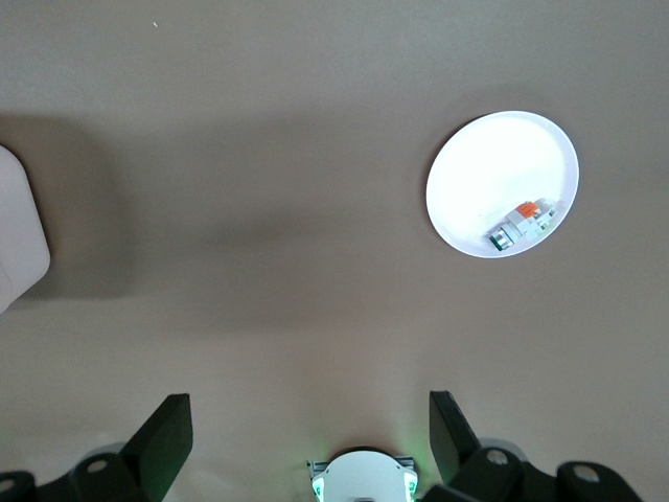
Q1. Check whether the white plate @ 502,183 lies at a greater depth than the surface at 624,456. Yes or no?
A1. no

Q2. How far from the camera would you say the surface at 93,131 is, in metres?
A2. 0.491 m

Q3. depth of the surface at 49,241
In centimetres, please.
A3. 55.0 cm

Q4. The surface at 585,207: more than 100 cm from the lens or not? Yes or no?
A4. no

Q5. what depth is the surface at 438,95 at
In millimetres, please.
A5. 469 mm

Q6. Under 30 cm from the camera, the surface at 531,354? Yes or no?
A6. no

